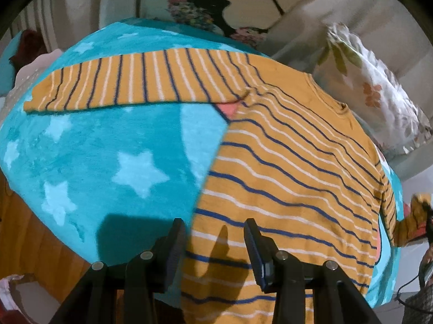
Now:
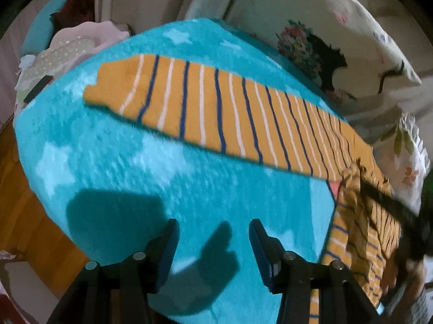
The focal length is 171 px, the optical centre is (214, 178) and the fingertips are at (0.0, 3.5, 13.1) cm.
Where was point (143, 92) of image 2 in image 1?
[53, 93]
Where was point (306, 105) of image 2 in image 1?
[191, 50]
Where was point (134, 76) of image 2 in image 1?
[50, 86]
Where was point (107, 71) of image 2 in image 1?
[36, 90]
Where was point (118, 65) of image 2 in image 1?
[41, 84]
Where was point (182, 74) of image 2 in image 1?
[78, 72]
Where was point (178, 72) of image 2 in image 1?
[75, 72]
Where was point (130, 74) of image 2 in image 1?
[48, 86]
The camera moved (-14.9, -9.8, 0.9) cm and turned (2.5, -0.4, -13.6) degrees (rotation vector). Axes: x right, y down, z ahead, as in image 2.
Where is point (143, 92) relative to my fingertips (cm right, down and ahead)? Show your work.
Same point in image 1: (53, 93)
Lens distortion: too large to triangulate
Estimated depth ~ 15.6 cm
Right of the camera ~ -7.7 cm
Down from the camera ~ -9.3 cm
Offset = (right, down, depth) - fingertips = (-7.7, -9.3, 15.6) - (0.0, 3.5, 13.1) = (-7.7, -12.8, 2.5) cm
If I closed now, would that point be between the fingertips? no
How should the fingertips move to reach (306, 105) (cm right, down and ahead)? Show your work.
Same point in image 1: (191, 50)
Lens distortion: too large to triangulate
Estimated depth ~ 24.9 cm
Right of the camera ~ 16.2 cm
Down from the camera ~ -12.9 cm
Offset = (right, down, depth) - fingertips = (16.2, -12.9, 24.9) - (0.0, 3.5, 13.1) = (16.2, -16.4, 11.8) cm
If I closed now, would that point be between the fingertips? no
